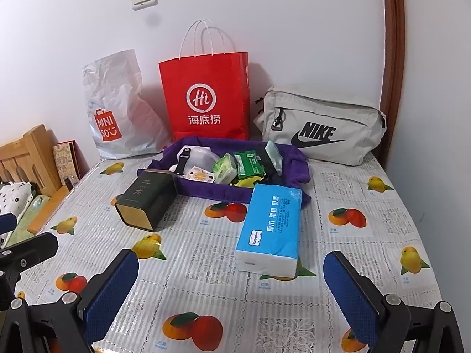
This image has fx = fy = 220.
(1) What's the depth to the dark tin? Round it. Answer in a sentence.
Solution: In this image, the depth of the dark tin is roughly 15in.
(2) Ignore everything else; how wide is the blue tissue pack? Round it. Answer in a sentence.
Solution: The true width of the blue tissue pack is 3in.
(3) Please determine how far apart the dark tin seen at [148, 201] and the purple fabric tray seen at [294, 174] are. Round it. Answer in a sentence.
Solution: The segment joining the dark tin and the purple fabric tray has a length of 12in.
